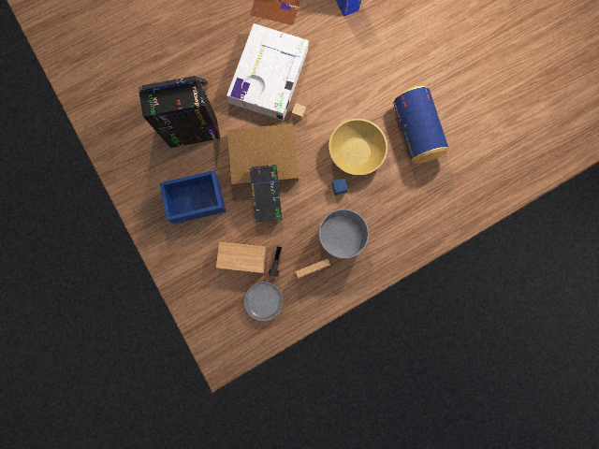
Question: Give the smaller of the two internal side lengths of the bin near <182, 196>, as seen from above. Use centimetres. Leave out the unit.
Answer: 5.5

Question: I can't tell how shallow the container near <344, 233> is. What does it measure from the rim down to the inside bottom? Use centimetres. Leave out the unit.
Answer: 5.0

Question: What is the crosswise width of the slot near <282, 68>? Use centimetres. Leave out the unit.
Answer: 3.0

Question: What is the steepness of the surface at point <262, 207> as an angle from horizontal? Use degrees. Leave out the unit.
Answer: 23

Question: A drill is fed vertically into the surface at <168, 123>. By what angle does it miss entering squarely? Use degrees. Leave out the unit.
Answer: 90

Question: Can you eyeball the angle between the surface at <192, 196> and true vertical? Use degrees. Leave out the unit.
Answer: 90

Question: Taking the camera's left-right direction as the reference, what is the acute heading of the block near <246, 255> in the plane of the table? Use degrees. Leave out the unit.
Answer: 6

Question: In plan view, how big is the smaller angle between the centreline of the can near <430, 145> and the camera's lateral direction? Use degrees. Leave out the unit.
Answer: 75

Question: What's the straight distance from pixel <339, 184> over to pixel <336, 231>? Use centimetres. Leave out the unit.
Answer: 8.3

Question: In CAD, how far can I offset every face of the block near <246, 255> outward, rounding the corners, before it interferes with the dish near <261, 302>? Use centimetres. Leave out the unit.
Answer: 1.5

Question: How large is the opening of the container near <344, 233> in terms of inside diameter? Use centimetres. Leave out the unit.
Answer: 7.9

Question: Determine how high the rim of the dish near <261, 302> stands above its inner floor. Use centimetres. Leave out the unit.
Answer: 0.9

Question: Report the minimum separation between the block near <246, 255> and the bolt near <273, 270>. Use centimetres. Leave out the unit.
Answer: 0.9

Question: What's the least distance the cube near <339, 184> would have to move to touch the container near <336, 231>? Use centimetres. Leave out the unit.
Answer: 3.6

